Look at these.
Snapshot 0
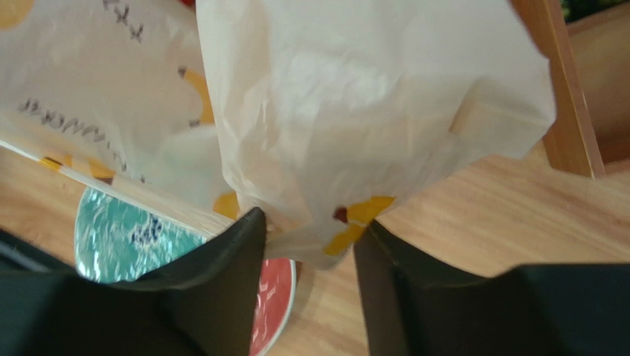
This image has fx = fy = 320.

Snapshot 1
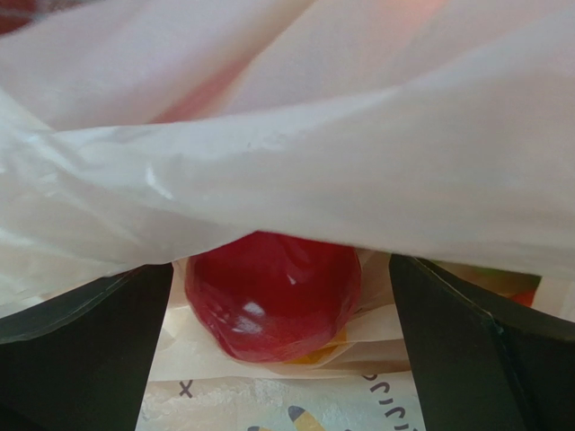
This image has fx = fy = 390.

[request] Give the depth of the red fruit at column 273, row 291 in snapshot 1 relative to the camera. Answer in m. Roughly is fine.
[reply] 0.14m
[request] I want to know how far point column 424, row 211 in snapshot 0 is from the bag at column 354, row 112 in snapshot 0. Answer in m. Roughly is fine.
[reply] 0.18m
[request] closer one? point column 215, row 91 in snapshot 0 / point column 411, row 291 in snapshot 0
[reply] Point column 411, row 291 in snapshot 0
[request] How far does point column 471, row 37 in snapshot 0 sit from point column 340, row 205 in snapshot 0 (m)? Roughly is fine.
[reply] 0.07m
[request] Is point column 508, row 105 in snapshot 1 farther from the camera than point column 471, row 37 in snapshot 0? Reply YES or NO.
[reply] YES
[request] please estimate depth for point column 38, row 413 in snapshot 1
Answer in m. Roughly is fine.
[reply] 0.07m
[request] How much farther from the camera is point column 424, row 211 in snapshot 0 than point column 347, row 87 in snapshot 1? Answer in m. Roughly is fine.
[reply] 0.09m
